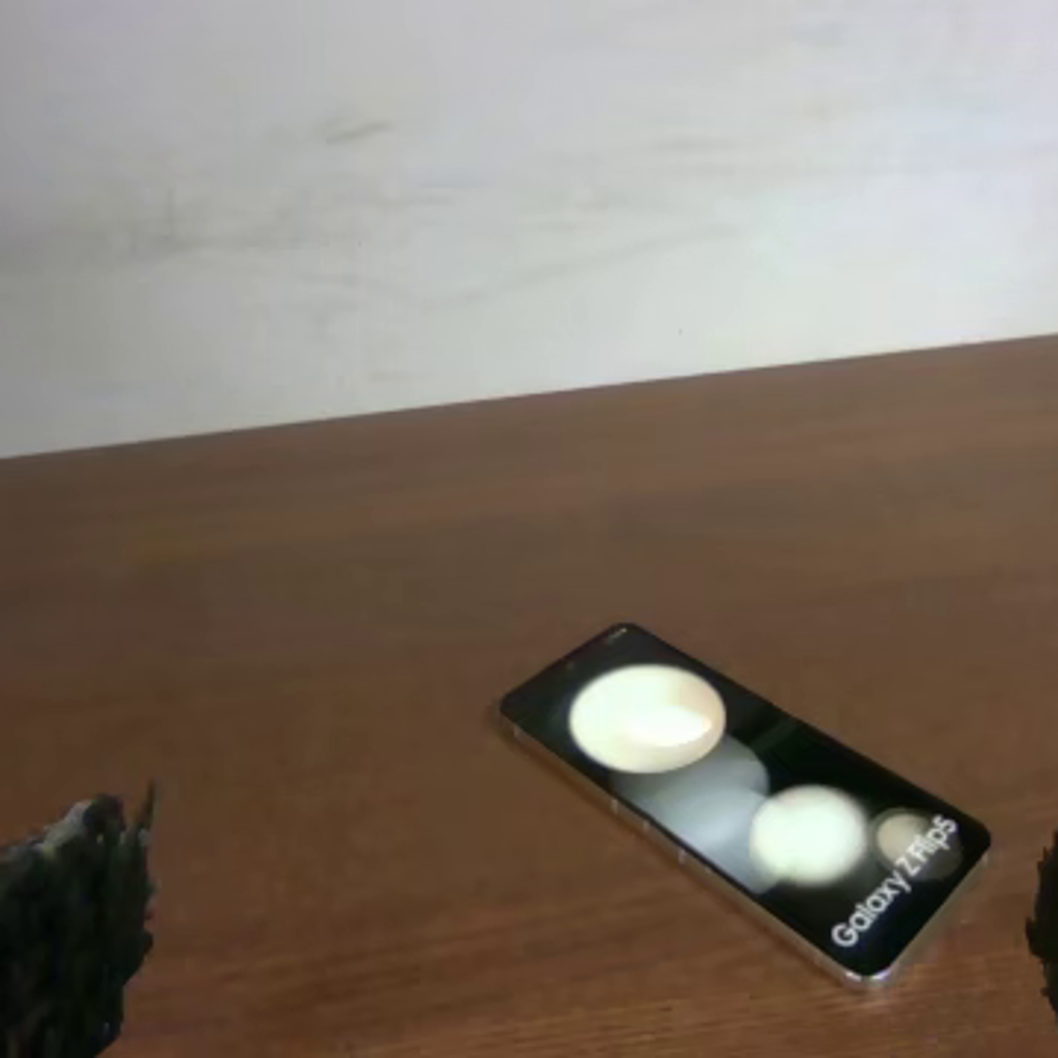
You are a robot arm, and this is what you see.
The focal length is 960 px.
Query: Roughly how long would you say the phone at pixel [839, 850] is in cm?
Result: About 16.5 cm, I think.
